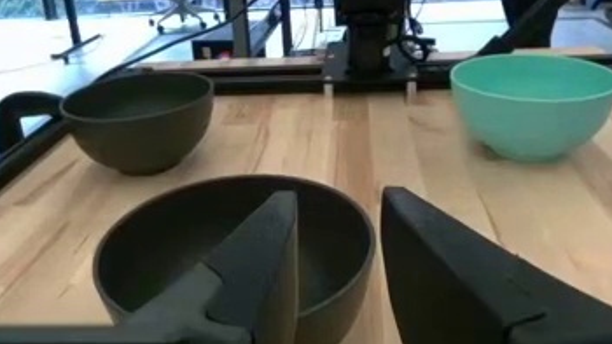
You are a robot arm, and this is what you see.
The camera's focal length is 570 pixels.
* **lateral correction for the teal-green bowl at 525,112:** right
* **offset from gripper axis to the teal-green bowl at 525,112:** 0.198 m to the right, 0.109 m down
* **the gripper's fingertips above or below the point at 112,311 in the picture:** above
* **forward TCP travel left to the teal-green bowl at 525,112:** 0.365 m
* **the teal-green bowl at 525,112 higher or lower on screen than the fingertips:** higher
